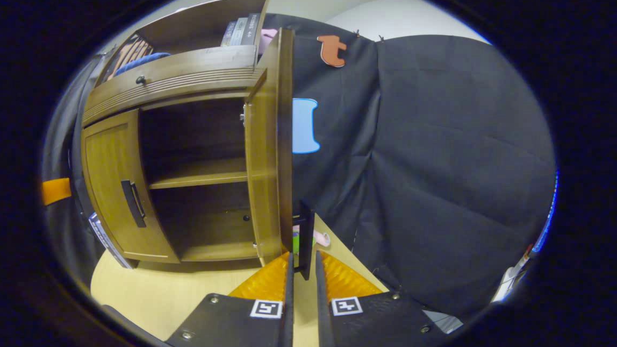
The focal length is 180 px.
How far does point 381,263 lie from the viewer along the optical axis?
0.532 metres

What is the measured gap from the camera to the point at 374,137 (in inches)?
22.94

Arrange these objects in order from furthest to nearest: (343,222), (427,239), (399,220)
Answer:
(343,222)
(399,220)
(427,239)

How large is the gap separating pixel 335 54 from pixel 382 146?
486 millimetres

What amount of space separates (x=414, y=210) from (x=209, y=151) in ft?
2.086

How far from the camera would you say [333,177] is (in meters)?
0.572

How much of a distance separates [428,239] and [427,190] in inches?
6.34

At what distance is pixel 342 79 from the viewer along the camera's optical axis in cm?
57.3

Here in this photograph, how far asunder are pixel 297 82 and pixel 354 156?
0.361 m

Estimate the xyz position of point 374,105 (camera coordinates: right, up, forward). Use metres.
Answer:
(0.250, 0.292, 0.574)

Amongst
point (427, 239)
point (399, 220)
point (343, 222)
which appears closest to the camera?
point (427, 239)

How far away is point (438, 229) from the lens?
14.12 inches

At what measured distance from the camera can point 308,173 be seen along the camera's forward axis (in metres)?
0.541

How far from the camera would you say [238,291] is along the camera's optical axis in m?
0.072

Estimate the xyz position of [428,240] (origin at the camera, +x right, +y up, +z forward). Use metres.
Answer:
(0.350, -0.212, 0.380)

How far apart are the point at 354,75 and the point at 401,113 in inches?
10.45

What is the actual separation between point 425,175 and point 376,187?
0.191 m

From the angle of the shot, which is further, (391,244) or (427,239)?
(391,244)

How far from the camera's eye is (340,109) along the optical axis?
55.9 centimetres

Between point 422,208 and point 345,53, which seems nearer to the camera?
point 422,208

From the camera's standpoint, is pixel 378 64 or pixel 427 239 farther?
pixel 378 64

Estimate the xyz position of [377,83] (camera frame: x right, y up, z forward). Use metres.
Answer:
(0.277, 0.412, 0.571)

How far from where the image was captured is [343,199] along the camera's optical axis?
1.924ft
